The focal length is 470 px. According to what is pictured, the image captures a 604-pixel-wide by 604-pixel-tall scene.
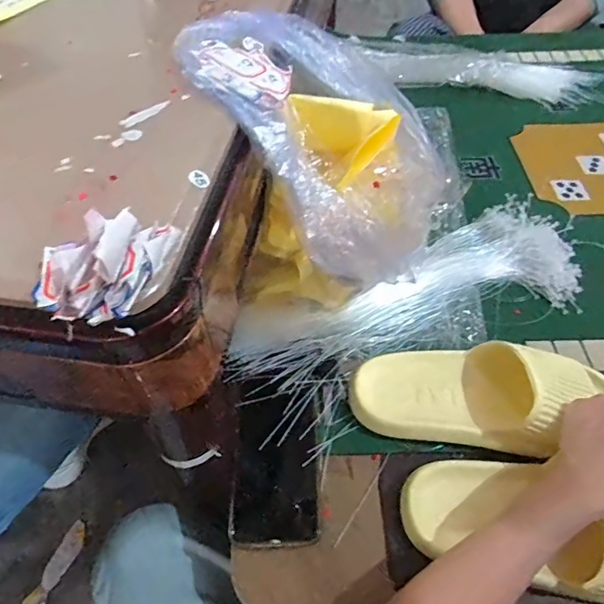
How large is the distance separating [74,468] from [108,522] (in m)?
0.123

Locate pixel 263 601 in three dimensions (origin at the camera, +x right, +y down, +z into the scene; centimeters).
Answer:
(-3.0, 23.4, 36.8)

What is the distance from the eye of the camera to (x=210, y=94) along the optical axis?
1.068 ft

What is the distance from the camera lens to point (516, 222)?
23.09 inches

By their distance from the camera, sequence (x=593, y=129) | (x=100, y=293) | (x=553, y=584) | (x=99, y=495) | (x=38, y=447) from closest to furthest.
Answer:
(x=100, y=293), (x=553, y=584), (x=38, y=447), (x=593, y=129), (x=99, y=495)

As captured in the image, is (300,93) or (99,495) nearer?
(300,93)

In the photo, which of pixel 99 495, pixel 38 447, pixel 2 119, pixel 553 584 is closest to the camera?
pixel 2 119

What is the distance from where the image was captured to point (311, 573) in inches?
15.09

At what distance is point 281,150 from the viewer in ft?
1.075

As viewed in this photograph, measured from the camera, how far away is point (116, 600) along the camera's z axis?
1.417 feet

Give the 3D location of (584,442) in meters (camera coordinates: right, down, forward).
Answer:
(0.211, 0.105, 0.351)

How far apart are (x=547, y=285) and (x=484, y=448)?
23.1 centimetres

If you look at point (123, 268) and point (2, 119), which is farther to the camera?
point (2, 119)

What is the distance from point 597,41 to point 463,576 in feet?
3.891

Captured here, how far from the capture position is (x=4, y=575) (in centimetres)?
85.4

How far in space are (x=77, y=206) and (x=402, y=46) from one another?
0.814 meters

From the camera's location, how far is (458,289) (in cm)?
54.7

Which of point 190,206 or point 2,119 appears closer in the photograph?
point 190,206

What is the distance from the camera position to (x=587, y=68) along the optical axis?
2.907 feet

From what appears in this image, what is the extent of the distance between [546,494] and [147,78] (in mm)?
424

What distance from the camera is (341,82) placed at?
17.20 inches

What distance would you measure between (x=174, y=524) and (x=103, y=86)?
40.0 cm

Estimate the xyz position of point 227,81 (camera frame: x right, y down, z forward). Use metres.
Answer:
(-0.053, -0.157, 0.335)
